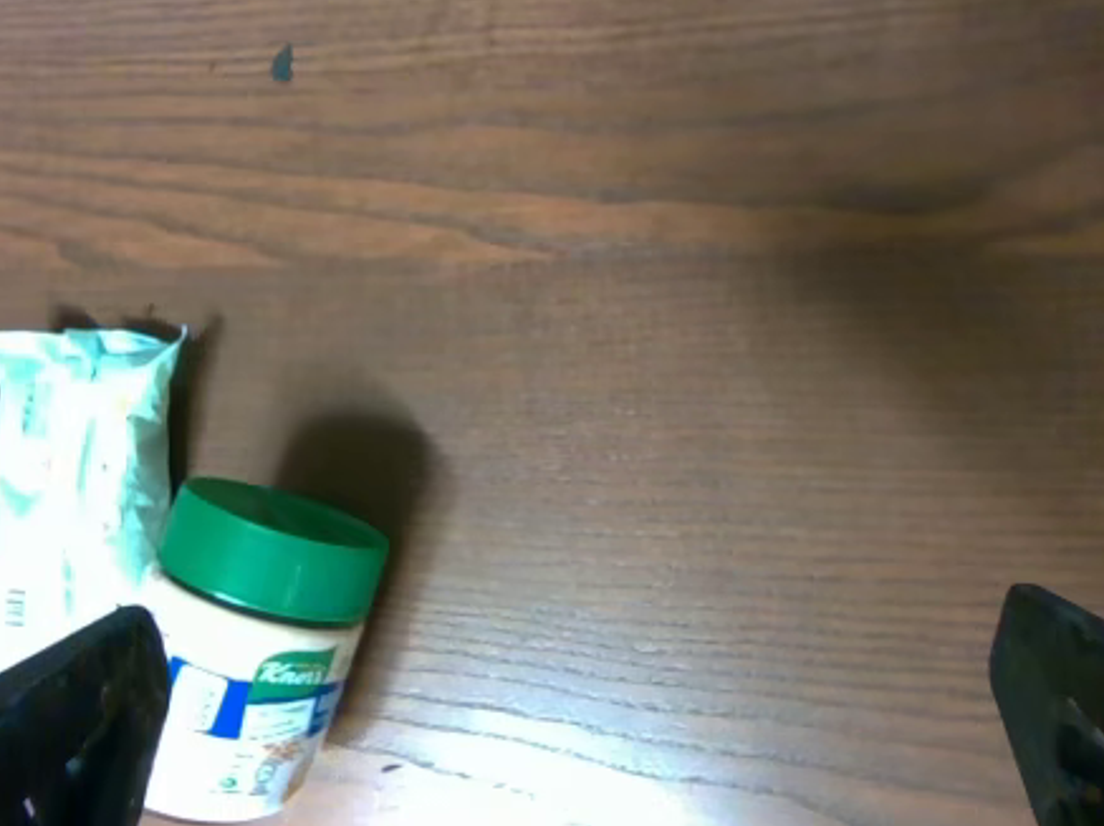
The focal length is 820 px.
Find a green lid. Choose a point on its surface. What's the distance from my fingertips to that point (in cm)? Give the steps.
Where the fingertips would meet: at (561, 671), depth ≈ 9.5 cm
Green lid: at (264, 549), depth ≈ 22.5 cm
Forward = object depth - fingertip depth = 22.5 - 9.5 = 13.0 cm
Right of the fingertips ≈ -8.2 cm
Down from the fingertips ≈ 1.5 cm
Straight-line distance = √(forward² + right² + down²) = √(13.0² + (-8.2)² + 1.5²) = 15.4 cm
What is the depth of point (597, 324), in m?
0.282
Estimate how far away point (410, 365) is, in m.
0.294
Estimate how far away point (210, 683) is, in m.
0.222
